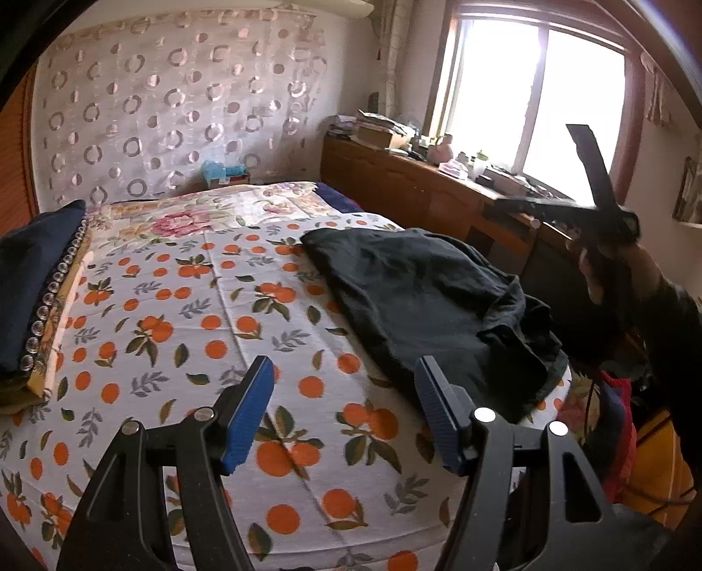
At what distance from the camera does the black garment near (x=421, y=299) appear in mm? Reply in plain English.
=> The black garment near (x=421, y=299) sits 322 mm from the camera.
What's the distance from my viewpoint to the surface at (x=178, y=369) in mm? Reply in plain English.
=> Seen from the camera, the surface at (x=178, y=369) lies at a depth of 198 mm.
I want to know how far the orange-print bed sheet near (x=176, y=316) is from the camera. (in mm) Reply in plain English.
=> The camera sees the orange-print bed sheet near (x=176, y=316) at a depth of 243 mm.
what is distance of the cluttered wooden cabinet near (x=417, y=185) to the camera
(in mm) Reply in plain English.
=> Measured from the camera, the cluttered wooden cabinet near (x=417, y=185) is 1549 mm away.
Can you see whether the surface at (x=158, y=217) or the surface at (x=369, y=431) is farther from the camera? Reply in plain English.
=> Comparing the surface at (x=369, y=431) and the surface at (x=158, y=217), the more distant object is the surface at (x=158, y=217).
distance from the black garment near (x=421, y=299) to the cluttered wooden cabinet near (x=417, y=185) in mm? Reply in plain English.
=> As the crow flies, the black garment near (x=421, y=299) to the cluttered wooden cabinet near (x=417, y=185) is 1454 mm.
